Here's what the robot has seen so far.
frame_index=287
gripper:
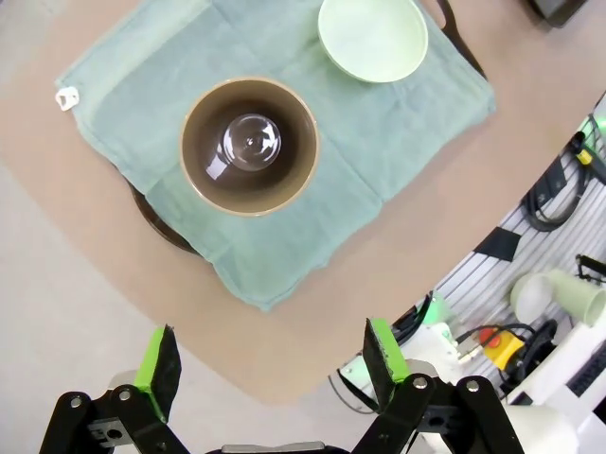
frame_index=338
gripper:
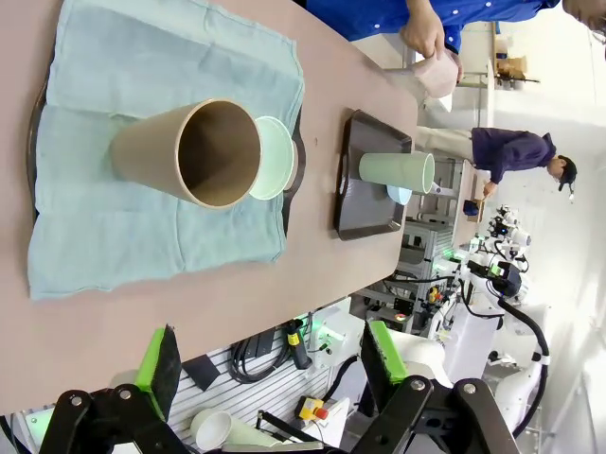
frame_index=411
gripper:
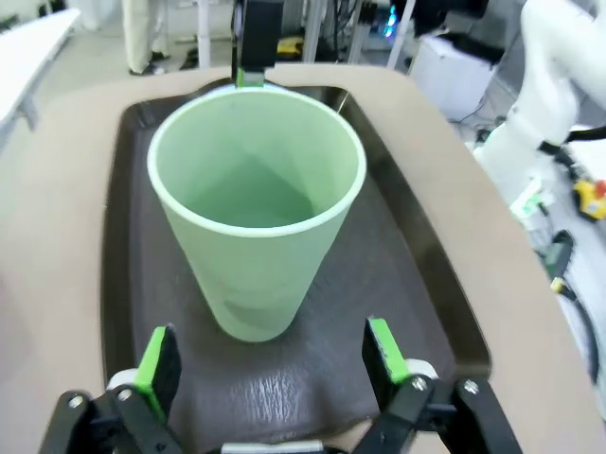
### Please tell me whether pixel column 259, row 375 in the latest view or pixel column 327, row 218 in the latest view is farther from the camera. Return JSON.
{"result": "pixel column 259, row 375 in the latest view"}

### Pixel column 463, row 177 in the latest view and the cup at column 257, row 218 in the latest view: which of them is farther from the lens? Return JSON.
{"result": "pixel column 463, row 177 in the latest view"}

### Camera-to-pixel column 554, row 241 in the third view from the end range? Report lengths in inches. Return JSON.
{"result_in": 24.7}

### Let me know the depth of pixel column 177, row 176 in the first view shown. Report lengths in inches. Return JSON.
{"result_in": 14.0}

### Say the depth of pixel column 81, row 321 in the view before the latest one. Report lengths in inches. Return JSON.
{"result_in": 13.3}

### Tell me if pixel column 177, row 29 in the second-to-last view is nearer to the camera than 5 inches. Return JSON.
{"result": false}

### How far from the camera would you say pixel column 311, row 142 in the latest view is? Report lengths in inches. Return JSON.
{"result_in": 6.8}

